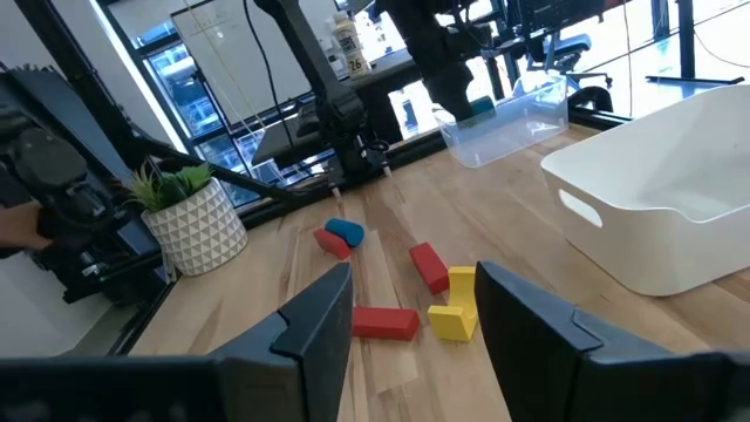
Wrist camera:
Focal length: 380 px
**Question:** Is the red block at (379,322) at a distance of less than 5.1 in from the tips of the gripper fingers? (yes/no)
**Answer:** no

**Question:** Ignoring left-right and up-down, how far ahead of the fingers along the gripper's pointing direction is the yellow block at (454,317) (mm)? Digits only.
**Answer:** 156

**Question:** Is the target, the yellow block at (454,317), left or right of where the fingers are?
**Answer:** right

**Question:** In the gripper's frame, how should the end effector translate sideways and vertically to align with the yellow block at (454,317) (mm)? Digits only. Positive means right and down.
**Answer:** [46, 127]

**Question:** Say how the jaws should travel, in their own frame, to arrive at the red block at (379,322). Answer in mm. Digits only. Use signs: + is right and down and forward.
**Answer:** [-14, 161, 193]

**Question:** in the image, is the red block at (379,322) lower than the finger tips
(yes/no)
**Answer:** yes

